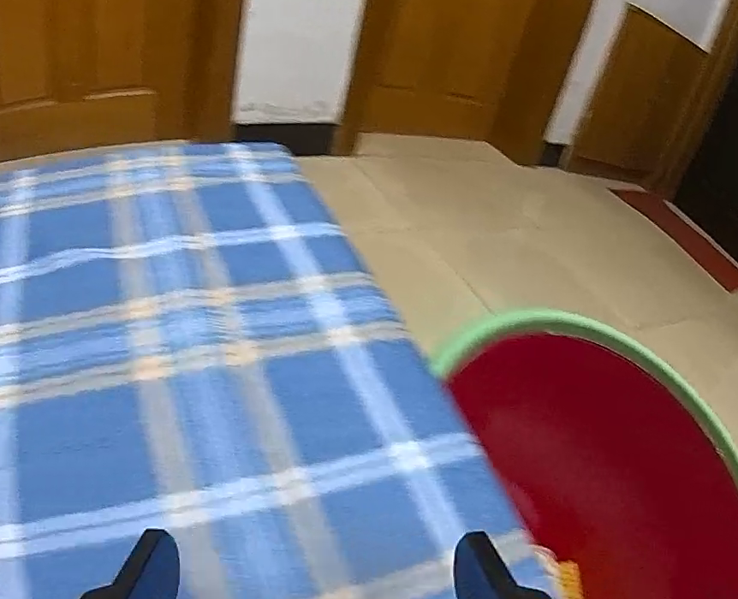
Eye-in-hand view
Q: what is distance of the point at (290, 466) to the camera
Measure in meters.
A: 0.180 meters
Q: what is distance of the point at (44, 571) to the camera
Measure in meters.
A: 0.126 meters
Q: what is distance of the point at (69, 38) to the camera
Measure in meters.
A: 1.283 meters
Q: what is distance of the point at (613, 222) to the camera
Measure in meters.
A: 2.006 meters
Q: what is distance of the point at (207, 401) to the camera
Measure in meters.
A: 0.193 meters
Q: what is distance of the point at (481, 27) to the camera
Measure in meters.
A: 1.895 meters
